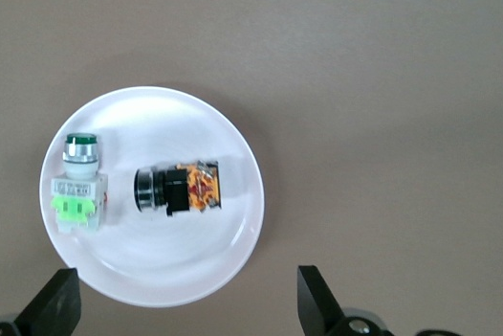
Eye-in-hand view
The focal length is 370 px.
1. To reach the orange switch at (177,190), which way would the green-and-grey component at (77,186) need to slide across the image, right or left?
right
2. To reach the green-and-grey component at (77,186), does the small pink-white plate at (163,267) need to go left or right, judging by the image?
left
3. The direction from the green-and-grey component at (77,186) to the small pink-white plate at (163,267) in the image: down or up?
down
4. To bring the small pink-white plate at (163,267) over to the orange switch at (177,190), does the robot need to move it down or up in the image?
up
